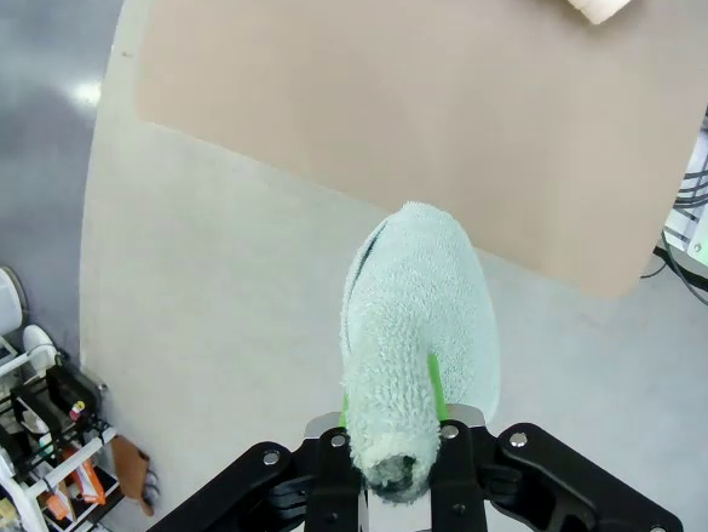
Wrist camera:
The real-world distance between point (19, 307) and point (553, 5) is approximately 2.79 m.
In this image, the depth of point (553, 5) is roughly 0.31 m.
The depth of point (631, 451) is 1.09 m.
